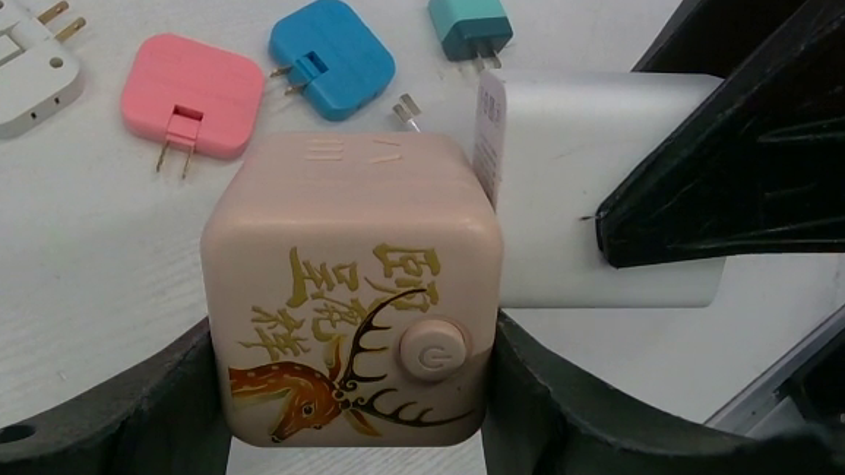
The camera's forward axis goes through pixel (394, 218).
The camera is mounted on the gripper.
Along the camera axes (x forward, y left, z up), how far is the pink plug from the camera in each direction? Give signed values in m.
[0.287, 0.103, 0.062]
